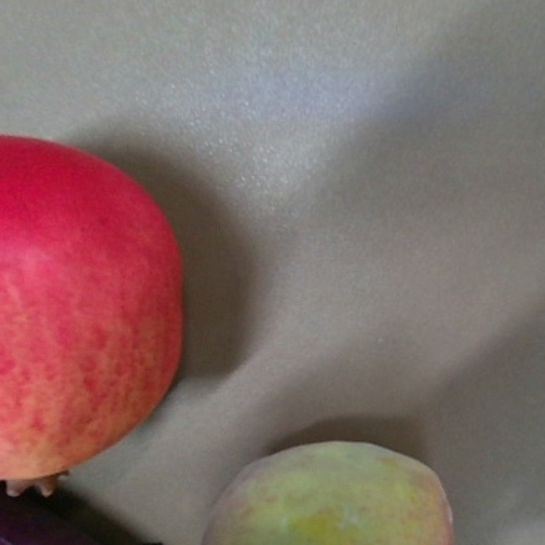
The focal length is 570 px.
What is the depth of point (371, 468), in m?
0.144
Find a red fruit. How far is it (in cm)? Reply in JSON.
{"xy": [33, 265], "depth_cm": 10.4}
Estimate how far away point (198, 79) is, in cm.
14.7
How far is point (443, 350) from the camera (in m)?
0.162
